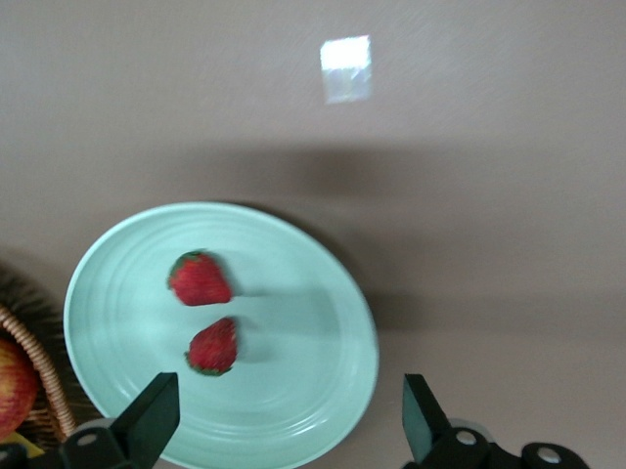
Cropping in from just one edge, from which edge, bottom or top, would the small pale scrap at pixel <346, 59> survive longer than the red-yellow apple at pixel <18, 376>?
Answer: bottom
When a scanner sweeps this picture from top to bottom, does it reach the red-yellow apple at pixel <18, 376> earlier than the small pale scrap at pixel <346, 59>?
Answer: no
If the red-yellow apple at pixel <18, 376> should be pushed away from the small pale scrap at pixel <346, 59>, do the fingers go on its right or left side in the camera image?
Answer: right
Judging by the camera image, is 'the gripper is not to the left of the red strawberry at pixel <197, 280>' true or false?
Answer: true
